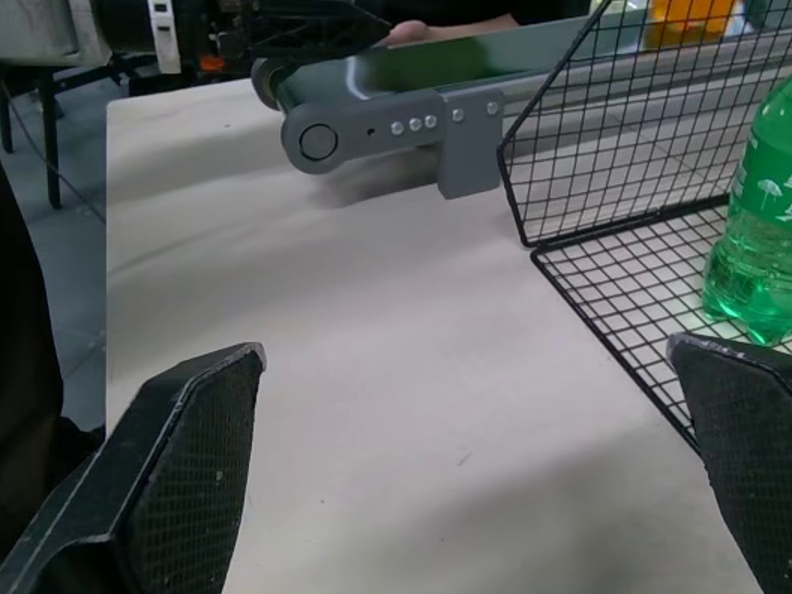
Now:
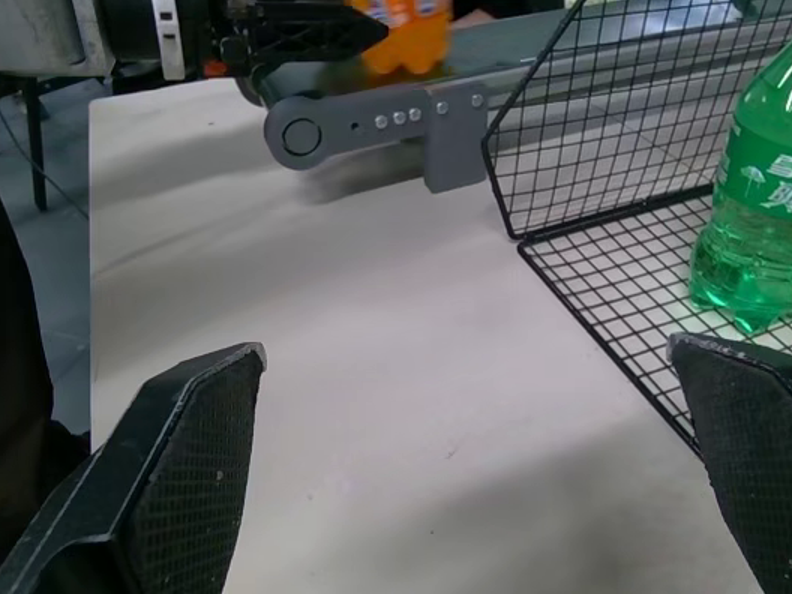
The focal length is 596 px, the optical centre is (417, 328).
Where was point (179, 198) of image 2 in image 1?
[194, 199]
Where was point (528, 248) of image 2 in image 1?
[541, 256]
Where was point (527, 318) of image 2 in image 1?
[539, 326]
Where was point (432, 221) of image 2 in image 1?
[446, 227]
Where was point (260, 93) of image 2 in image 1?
[277, 97]
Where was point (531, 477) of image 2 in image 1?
[541, 485]
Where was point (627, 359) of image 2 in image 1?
[640, 369]
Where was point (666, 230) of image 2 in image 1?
[680, 240]
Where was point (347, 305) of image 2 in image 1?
[359, 309]
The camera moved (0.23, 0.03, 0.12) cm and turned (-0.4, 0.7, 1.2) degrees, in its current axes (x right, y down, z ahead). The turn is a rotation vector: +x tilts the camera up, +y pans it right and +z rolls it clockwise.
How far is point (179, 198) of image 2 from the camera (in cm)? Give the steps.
Same point in image 1: (194, 199)
Lens distortion: small
With the camera's turn undone = (194, 199) rotated by (0.4, -0.7, -1.2) degrees = (183, 199)
Parallax in x = 183 - 179 = 4 px, too small to triangulate
Depth ~ 39.5 cm
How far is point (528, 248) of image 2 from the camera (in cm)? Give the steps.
Same point in image 1: (541, 256)
Lens distortion: small
With the camera's turn undone = (541, 256) rotated by (0.4, -0.7, -1.2) degrees = (532, 249)
Parallax in x = 532 - 528 = 4 px, too small to triangulate
Depth ~ 33.9 cm
